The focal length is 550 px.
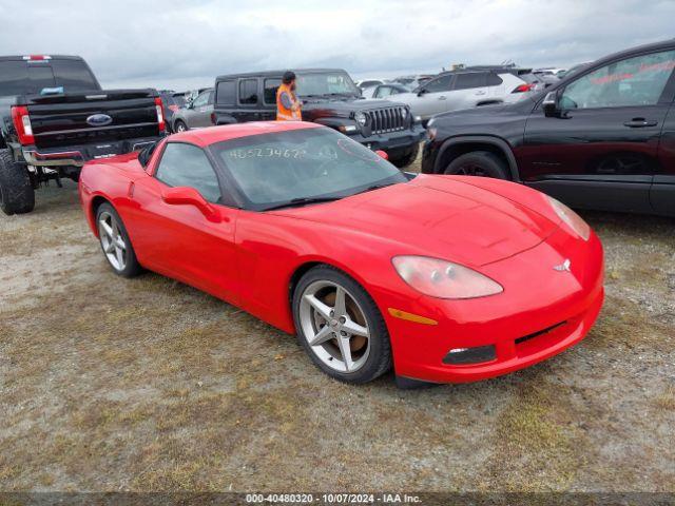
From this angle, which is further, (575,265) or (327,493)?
(575,265)

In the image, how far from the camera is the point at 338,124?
844cm

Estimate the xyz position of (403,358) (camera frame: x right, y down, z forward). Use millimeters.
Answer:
(319, 514, 2662)

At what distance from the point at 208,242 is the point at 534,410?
2185mm

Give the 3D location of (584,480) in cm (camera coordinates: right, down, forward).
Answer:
(101, 93, 224)

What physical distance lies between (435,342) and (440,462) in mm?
523

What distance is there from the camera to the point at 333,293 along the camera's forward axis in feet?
9.78

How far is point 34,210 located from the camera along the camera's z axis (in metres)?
8.27

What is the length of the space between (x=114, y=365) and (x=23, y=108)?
4659 millimetres

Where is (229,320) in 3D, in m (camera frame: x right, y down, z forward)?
(-0.78, 0.49, 3.96)

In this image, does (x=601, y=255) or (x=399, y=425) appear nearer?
(x=399, y=425)

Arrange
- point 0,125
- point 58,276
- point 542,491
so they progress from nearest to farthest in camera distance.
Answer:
point 542,491 → point 58,276 → point 0,125

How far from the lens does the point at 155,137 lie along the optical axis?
26.1 feet

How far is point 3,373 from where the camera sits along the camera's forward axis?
348 cm

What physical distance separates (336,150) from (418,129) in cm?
556

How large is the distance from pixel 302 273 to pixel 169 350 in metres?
1.17

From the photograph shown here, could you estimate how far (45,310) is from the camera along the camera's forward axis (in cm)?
445

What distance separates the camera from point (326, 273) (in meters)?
2.86

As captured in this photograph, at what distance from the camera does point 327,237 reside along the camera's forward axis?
2881 mm

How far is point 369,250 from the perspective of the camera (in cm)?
272

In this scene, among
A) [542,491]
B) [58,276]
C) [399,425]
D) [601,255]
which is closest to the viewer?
[542,491]

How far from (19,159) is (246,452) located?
6385 mm

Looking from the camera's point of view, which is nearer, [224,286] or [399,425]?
[399,425]
